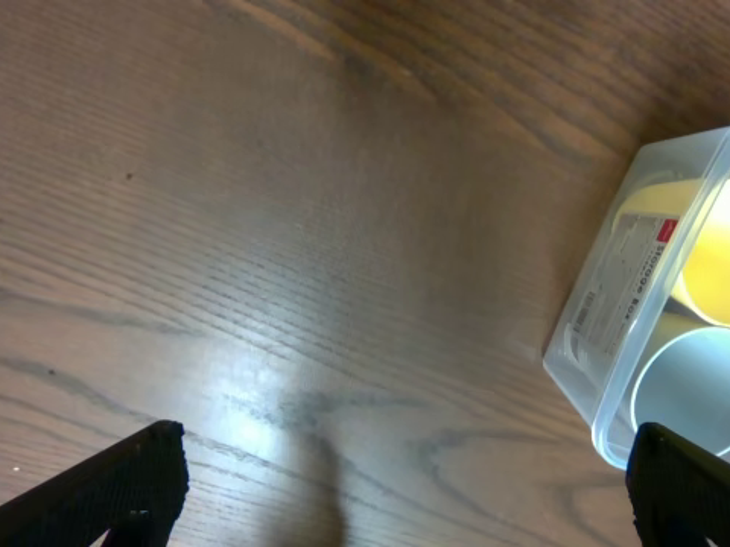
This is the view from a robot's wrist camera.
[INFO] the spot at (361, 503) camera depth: 0.342 metres
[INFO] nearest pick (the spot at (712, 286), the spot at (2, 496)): the spot at (712, 286)
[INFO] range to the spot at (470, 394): 0.329 metres
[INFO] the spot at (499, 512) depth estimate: 0.350 metres
